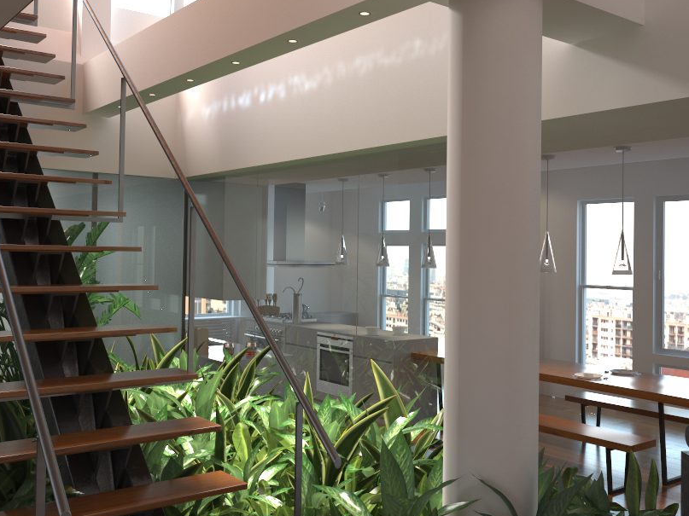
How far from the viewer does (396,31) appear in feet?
13.4

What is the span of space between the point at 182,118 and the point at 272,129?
4.72ft

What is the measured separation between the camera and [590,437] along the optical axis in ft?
17.7

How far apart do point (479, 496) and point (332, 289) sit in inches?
94.9

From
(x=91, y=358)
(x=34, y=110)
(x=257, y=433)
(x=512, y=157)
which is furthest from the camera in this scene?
(x=34, y=110)

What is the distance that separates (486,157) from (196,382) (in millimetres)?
3073

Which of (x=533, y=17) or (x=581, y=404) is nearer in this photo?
(x=533, y=17)

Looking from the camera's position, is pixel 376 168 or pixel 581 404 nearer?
pixel 376 168

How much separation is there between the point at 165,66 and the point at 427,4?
5.62 ft

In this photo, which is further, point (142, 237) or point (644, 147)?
point (142, 237)

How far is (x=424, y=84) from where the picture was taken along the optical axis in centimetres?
390

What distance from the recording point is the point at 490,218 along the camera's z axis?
2483mm

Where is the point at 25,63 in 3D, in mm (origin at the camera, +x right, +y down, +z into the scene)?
(-2343, -1431, 5610)

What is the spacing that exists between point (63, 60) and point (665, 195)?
596cm

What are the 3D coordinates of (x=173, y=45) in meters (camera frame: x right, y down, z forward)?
(-1.02, -1.28, 4.55)

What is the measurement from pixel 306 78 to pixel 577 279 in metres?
5.15

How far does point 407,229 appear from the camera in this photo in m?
4.22

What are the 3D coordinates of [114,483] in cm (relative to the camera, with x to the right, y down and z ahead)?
(-82, 81, 278)

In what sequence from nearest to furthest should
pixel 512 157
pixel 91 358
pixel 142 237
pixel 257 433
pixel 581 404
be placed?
pixel 512 157, pixel 91 358, pixel 257 433, pixel 142 237, pixel 581 404

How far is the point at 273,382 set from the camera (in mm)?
5326

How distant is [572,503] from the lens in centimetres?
301

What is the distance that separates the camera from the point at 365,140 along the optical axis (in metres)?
4.29

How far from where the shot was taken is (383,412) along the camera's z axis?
3296 millimetres
